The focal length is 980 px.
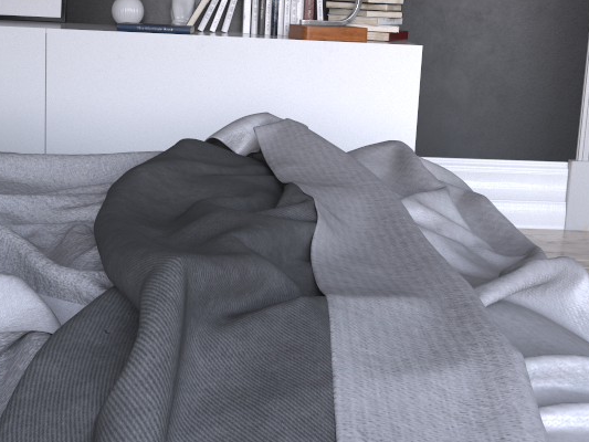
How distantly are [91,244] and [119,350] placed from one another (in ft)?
1.55

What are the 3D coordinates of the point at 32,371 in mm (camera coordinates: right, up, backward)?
(-251, -144, -946)

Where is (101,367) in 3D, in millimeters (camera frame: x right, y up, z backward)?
(-188, -142, -961)

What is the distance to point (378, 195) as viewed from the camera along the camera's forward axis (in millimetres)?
1800

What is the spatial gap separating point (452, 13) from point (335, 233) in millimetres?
3186

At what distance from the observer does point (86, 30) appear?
373 cm

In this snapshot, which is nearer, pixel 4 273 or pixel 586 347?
pixel 4 273

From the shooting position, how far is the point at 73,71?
377cm

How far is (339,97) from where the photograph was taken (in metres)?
3.89

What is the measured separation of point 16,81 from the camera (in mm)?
3755

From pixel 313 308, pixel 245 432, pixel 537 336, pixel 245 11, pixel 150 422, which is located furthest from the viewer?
pixel 245 11

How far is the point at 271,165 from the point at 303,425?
1210 millimetres

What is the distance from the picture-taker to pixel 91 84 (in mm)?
3784

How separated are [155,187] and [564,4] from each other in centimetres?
335

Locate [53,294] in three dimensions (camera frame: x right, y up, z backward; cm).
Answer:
(-31, -10, -128)

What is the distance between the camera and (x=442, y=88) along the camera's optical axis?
458 centimetres

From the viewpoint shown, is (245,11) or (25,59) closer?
(25,59)

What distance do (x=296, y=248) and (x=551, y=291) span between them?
0.41m

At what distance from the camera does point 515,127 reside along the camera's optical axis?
4659 mm

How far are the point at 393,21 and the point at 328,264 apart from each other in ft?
9.86

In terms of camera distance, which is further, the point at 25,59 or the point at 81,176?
the point at 25,59

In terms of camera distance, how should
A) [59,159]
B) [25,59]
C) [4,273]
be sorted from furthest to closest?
[25,59] > [59,159] > [4,273]

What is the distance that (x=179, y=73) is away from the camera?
3805 millimetres
